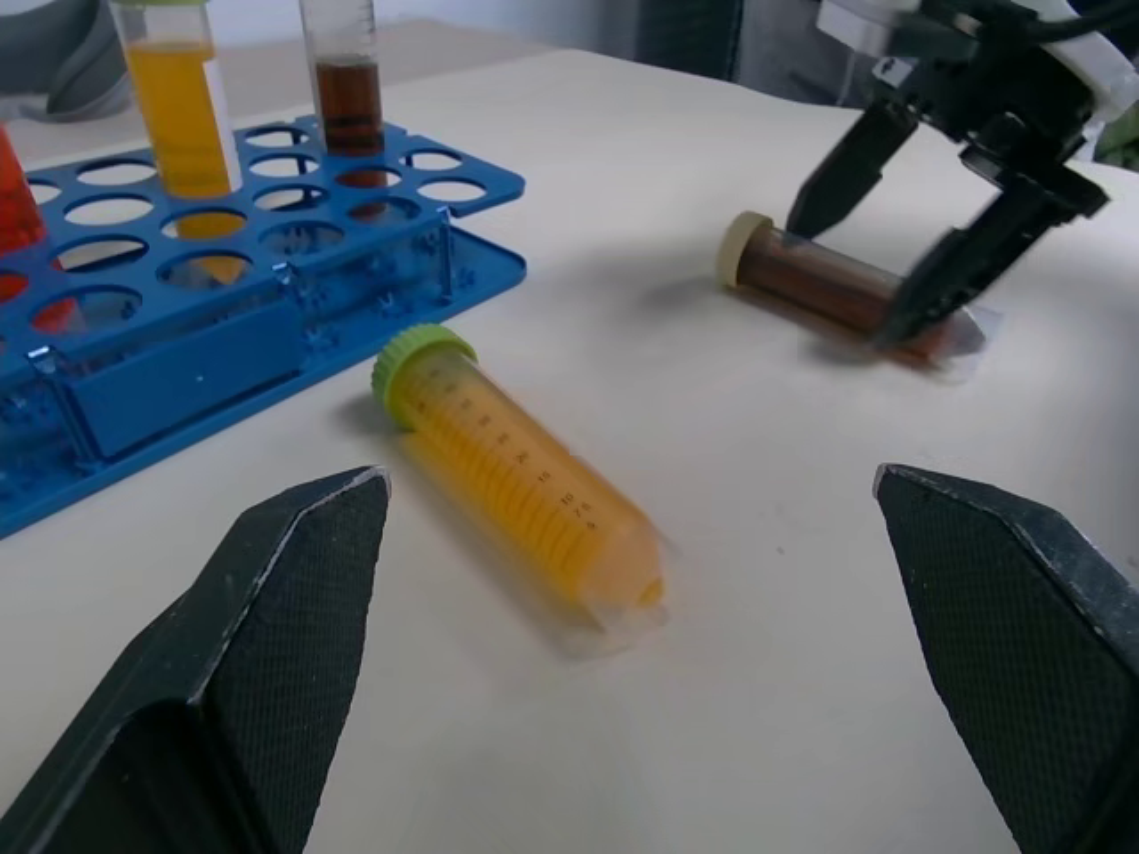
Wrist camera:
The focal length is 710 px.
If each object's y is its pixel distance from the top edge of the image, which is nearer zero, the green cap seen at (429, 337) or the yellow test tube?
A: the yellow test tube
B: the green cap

B: the green cap

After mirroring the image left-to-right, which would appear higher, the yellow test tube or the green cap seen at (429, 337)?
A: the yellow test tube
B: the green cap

B: the green cap

